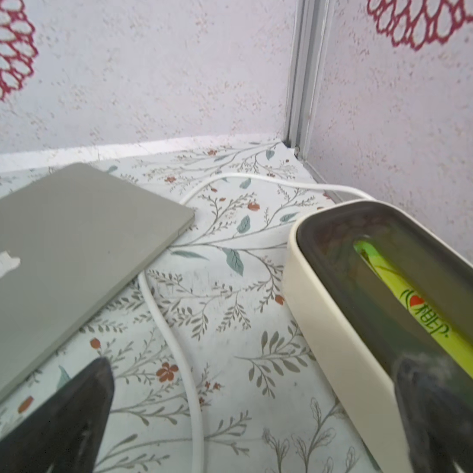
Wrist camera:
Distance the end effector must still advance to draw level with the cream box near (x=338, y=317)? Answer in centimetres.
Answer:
7.1 centimetres or so.
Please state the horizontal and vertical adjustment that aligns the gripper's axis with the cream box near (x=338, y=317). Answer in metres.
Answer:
You'd move 0.050 metres to the right and 0.047 metres down.
